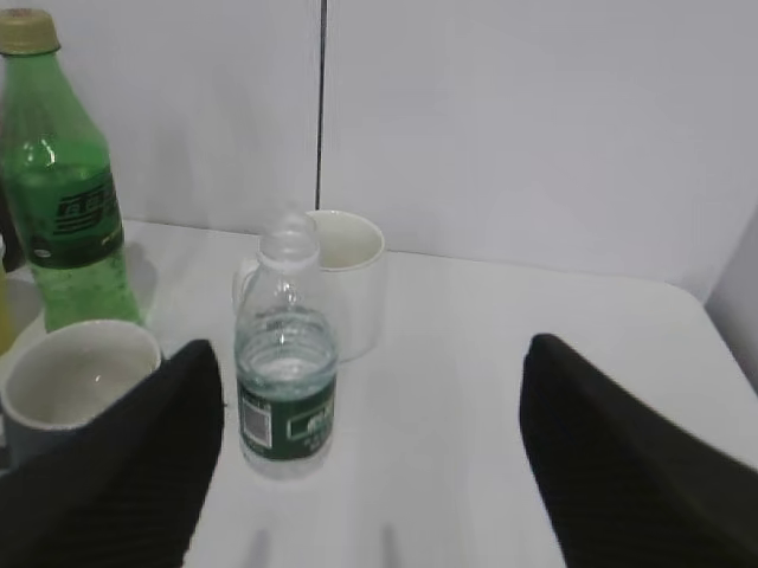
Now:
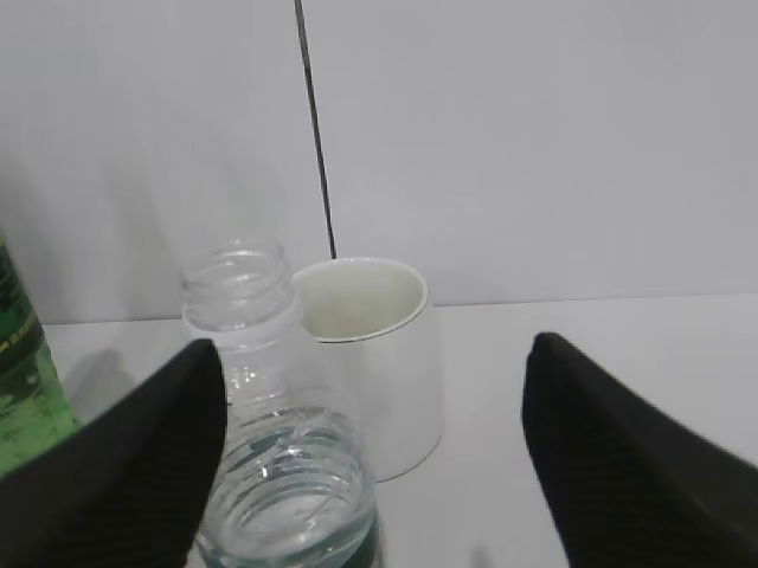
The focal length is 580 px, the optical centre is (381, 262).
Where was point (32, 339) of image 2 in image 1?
[121, 234]
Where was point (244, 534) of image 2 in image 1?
[261, 367]
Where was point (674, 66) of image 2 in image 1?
[589, 113]
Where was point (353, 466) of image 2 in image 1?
[327, 347]
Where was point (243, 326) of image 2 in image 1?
[288, 260]
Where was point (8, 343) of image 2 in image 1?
[109, 237]
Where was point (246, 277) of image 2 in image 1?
[292, 233]
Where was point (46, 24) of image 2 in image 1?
out of view
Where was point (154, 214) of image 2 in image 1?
[184, 144]
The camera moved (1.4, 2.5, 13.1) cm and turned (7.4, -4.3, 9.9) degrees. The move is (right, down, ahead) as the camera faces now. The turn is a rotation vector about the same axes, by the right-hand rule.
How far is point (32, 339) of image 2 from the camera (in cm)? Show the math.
Match in image 1: (121, 234)
Lens distortion: small
Without the rotation = (121, 234) rotated by (-7.4, 4.3, -9.9) degrees = (175, 349)
Parallax in x = 175 - 32 = 143 px
Pixels from centre = 175 - 381 = -206 px
Depth = (focal length × move right - pixels from centre × move ahead) / parallax = (580 × 1.4 - (-206) × 13.1) / 143 = (812 - (-2698.6)) / 143 = 3510.6 / 143 = 24.5 cm
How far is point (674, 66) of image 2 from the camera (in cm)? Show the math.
Match in image 1: (589, 113)
Lens distortion: small
Without the rotation = (589, 113) rotated by (-7.4, 4.3, -9.9) degrees = (610, 150)
Parallax in y = 150 - 66 = 84 px
Pixels from centre = 150 - 262 = -112 px
Depth = (focal length × move down - pixels from centre × move ahead) / parallax = (580 × 2.5 - (-112) × 13.1) / 84 = (1450 - (-1467.2)) / 84 = 2917.2 / 84 = 34.7 cm
